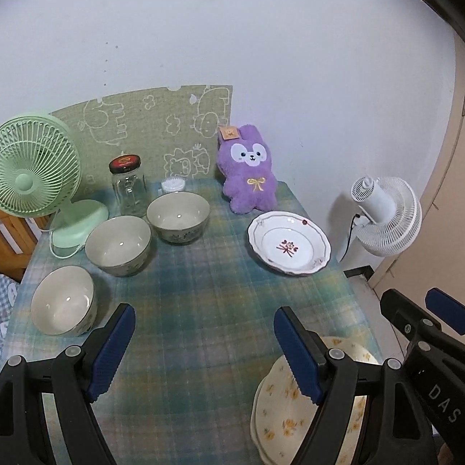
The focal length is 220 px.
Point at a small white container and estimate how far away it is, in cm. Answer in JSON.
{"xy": [173, 185], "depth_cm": 48.2}
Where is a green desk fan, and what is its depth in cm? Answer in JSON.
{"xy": [31, 176], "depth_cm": 27.8}
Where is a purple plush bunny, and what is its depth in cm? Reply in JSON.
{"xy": [248, 172], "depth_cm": 48.1}
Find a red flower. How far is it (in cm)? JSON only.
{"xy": [289, 246], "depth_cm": 44.2}
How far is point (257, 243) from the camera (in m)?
0.429
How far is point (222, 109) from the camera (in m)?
0.477
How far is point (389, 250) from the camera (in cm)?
52.2
